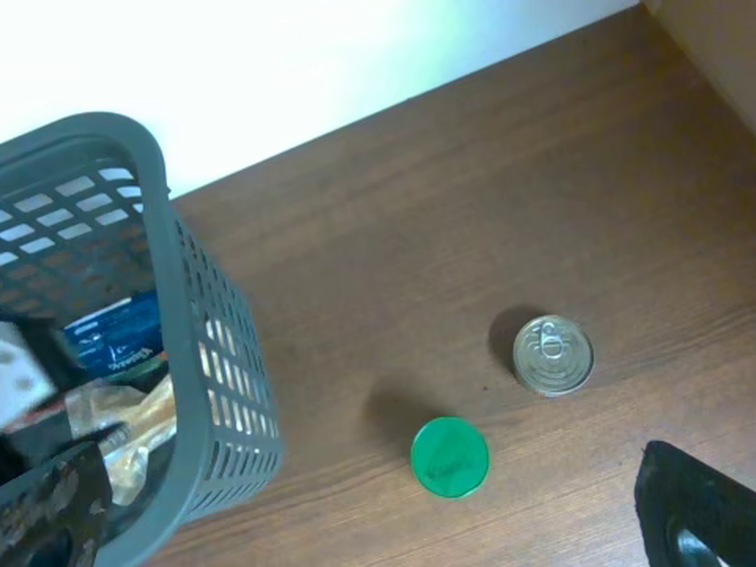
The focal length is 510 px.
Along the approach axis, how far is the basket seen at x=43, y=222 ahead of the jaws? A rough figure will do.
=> Still 33 cm.
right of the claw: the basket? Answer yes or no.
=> No
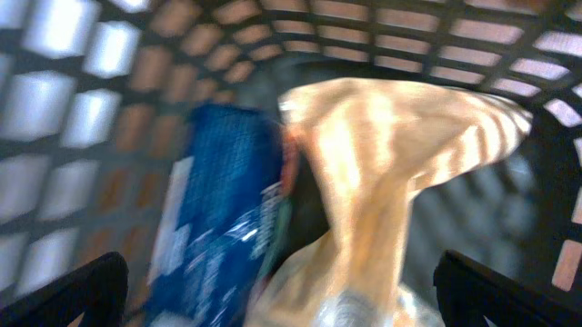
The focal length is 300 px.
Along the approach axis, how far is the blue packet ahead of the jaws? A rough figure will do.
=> Still 7 cm.
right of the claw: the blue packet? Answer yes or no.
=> No
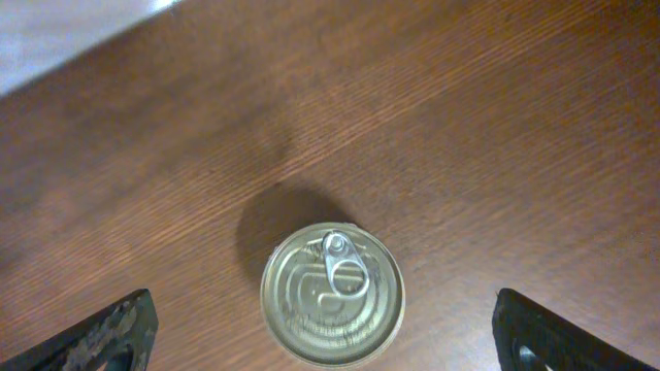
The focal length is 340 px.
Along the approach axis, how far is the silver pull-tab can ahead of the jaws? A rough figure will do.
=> Still 7 cm.
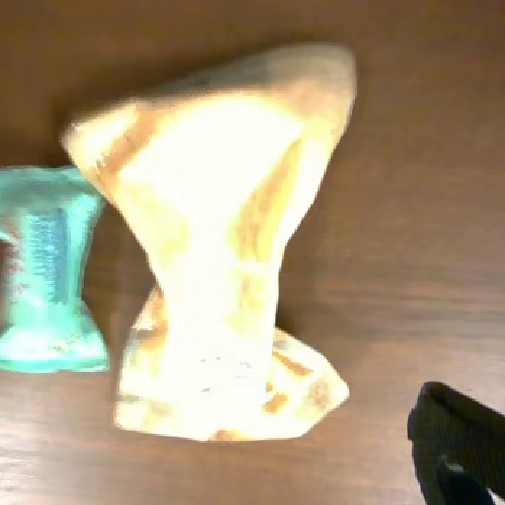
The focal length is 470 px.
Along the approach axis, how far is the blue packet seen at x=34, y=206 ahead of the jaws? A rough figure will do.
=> Still 16 cm.
